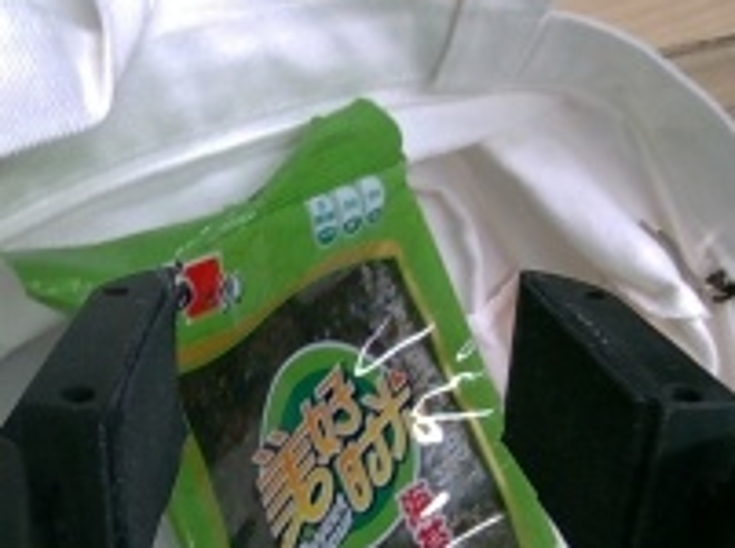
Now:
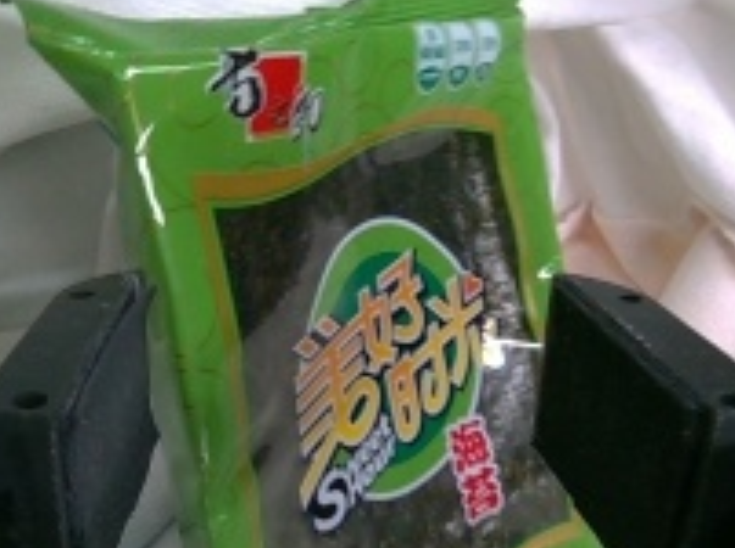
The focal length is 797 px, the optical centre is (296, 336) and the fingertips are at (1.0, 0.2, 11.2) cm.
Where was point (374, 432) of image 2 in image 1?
[333, 509]
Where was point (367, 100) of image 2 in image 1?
[278, 267]
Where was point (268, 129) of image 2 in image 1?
[202, 311]
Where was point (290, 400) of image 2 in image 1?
[256, 498]
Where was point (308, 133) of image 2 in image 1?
[235, 304]
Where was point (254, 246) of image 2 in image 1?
[207, 393]
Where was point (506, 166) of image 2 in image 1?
[412, 278]
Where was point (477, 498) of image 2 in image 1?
[432, 546]
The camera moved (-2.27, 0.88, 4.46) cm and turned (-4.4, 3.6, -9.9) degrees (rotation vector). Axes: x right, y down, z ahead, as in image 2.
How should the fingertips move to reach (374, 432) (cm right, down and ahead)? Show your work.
Same point in image 1: (333, 509)
Lens distortion: small
With the camera's turn undone = (333, 509) rotated by (4.4, -3.6, 9.9) degrees = (258, 446)
Shift in x = 258 - 374 = -116 px
Pixels from centre = 258 - 296 = -38 px
Depth = (focal length * move right - pixels from centre * move ahead) / shift = (797 * (-2.27) - (-38) * 4.46) / (-116) = (-1809.19 - (-169.48)) / (-116) = -1639.71 / (-116) = 14.1 cm
Right of the camera = (x - centre x) * depth / focal length = (374 - 296) * 14.1 / 797 = 1.4 cm
Down from the camera = (y - centre y) * depth / focal length = (432 - 336) * 14.1 / 797 = 1.7 cm
From the fingertips = (right, down, depth) - fingertips = (1.4, 1.7, 14.1) - (1.0, 0.2, 11.2) = (0.4, 1.5, 2.9) cm
Between the fingers? no
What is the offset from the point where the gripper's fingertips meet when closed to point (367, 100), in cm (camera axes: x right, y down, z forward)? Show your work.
Same point in image 1: (278, 267)
Lens distortion: small
With the camera's turn undone = (278, 267) rotated by (4.4, -3.6, 9.9) degrees = (245, 198)
Shift in x = 245 - 367 = -122 px
Pixels from centre = 245 - 296 = -51 px
Depth = (focal length * move right - pixels from centre * move ahead) / shift = (797 * (-2.27) - (-51) * 4.46) / (-122) = (-1809.19 - (-227.46)) / (-122) = -1581.73 / (-122) = 13.0 cm
Right of the camera = (x - centre x) * depth / focal length = (367 - 296) * 13.0 / 797 = 1.2 cm
Down from the camera = (y - centre y) * depth / focal length = (100 - 336) * 13.0 / 797 = -3.8 cm
From the fingertips = (right, down, depth) - fingertips = (1.2, -3.8, 13.0) - (1.0, 0.2, 11.2) = (0.2, -4.0, 1.8) cm
Between the fingers? no
